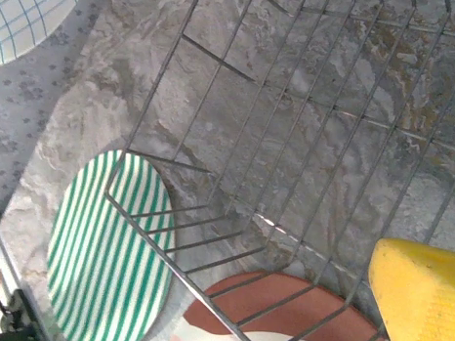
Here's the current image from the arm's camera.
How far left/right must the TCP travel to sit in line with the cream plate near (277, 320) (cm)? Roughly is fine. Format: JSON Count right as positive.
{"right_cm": 8}

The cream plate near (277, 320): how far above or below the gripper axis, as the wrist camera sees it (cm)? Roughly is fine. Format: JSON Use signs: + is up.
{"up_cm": -22}

